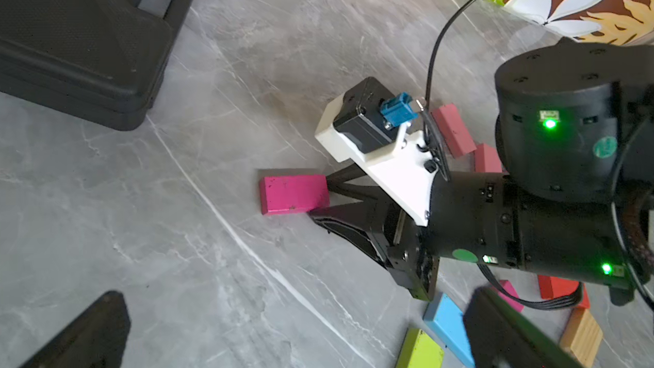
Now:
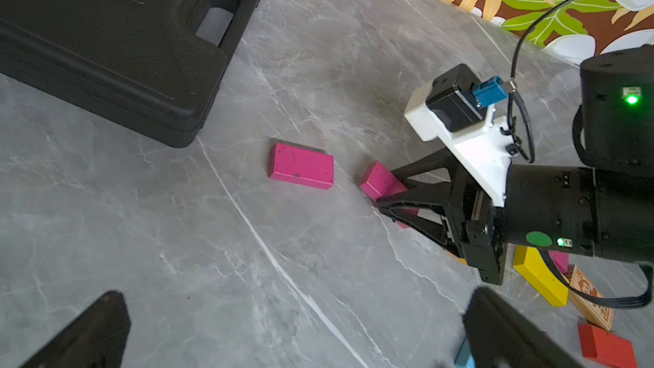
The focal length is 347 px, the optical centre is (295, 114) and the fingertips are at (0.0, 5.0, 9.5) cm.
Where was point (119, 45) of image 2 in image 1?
[42, 20]
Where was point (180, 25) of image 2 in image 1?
out of view
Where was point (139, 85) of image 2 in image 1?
[70, 64]
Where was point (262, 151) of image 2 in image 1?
[220, 129]
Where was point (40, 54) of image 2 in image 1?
out of view
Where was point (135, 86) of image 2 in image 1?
[65, 66]
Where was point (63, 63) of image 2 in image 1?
out of view
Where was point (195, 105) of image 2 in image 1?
[137, 83]
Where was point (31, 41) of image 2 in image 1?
out of view
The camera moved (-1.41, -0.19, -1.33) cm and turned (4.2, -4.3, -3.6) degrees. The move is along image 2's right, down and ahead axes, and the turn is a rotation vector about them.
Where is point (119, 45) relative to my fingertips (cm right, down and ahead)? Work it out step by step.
In image 1: (42, 20)
Lens distortion: small
Without the rotation = (42, 20) rotated by (-4.2, 4.3, 3.6) degrees = (89, 37)
Parallax in x = 89 - 119 = -30 px
Pixels from centre = 89 - 295 = -206 px
Depth = (focal length × move right - pixels from centre × move ahead) / parallax = (347 × (-1.41) - (-206) × (-1.33)) / (-30) = (-489.27 - 273.98) / (-30) = -763.25 / (-30) = 25.4 cm
Right of the camera ≈ -12.9 cm
Down from the camera ≈ -4.7 cm
Offset = (right, down, depth) - fingertips = (-12.9, -4.7, 25.4) - (0.0, 5.0, 9.5) = (-12.9, -9.7, 15.9) cm
Between the fingers? no
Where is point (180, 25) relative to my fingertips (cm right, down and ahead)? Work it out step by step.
In image 1: out of view, so can't triangulate
Depth ≈ 27.5 cm
Right of the camera ≈ -9.1 cm
Down from the camera ≈ -6.6 cm
Offset = (right, down, depth) - fingertips = (-9.1, -6.6, 27.5) - (0.0, 5.0, 9.5) = (-9.1, -11.6, 18.0) cm
Between the fingers? no
